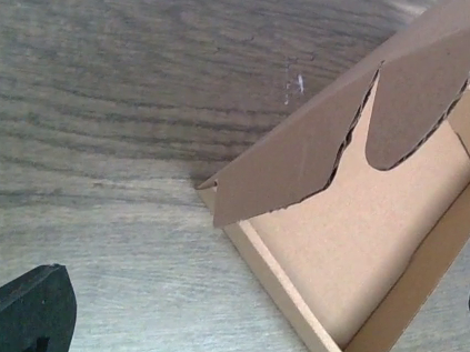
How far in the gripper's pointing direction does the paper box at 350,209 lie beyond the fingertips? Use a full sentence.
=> For the fingertips to be even with the paper box at 350,209, the arm must advance 16.4 centimeters.
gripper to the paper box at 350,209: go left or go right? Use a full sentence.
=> To reach the paper box at 350,209, the hand has to go right.
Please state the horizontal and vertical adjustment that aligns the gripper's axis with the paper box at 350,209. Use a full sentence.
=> Move the gripper 5.2 centimeters to the right and 9.4 centimeters down.
